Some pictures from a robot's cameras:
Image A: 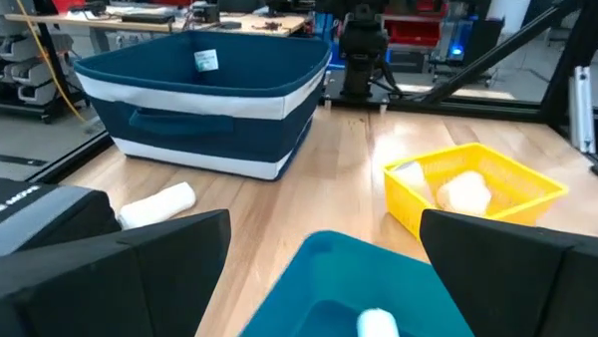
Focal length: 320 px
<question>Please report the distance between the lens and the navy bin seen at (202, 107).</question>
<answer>The navy bin seen at (202, 107) sits about 34.8 cm away.</answer>
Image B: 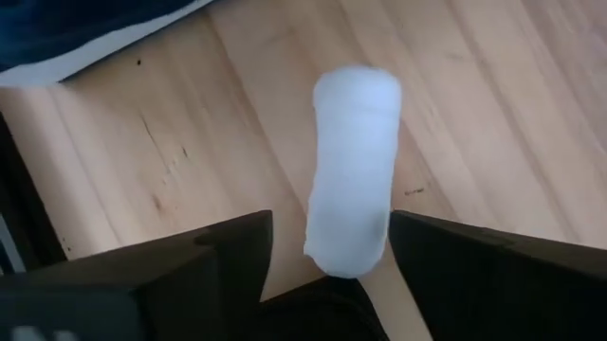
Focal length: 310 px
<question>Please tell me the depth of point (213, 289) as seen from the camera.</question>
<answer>That's 6.2 cm.</answer>
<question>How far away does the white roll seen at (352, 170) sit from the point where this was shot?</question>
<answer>Estimated at 11.1 cm.</answer>
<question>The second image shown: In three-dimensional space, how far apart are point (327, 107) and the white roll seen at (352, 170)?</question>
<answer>Just about 2.5 cm.</answer>
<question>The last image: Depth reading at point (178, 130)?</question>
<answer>Maybe 14.1 cm.</answer>
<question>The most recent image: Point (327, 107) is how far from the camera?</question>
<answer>Approximately 11.2 cm.</answer>
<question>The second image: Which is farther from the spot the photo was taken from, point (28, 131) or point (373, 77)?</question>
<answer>It would be point (28, 131).</answer>
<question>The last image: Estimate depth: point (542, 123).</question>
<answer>I'd say 11.4 cm.</answer>
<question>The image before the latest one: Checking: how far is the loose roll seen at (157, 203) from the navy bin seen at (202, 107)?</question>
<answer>About 11.4 cm, straight-line.</answer>
